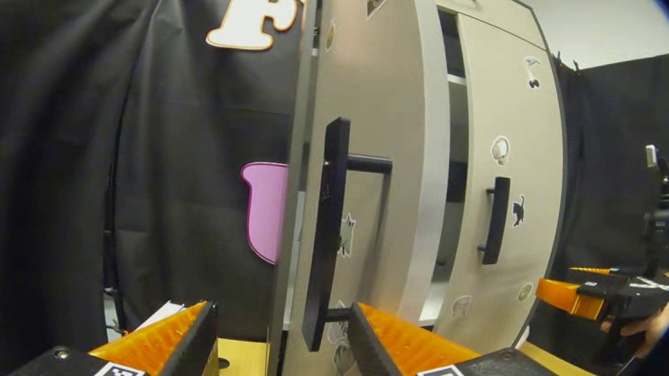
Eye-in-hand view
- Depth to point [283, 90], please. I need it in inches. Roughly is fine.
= 27
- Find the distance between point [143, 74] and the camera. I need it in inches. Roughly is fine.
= 22
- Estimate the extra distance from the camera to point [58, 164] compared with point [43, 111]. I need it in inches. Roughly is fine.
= 3
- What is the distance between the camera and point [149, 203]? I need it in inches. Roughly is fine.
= 24
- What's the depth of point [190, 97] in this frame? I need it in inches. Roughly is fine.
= 25
